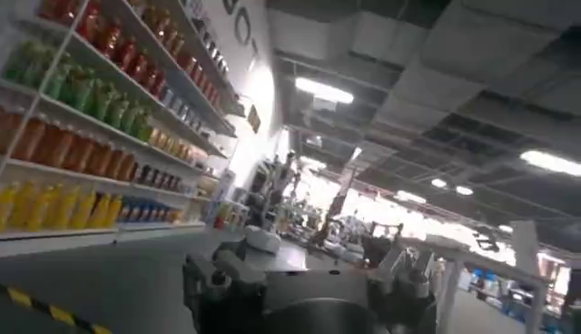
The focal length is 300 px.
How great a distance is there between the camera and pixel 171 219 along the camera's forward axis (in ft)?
8.221
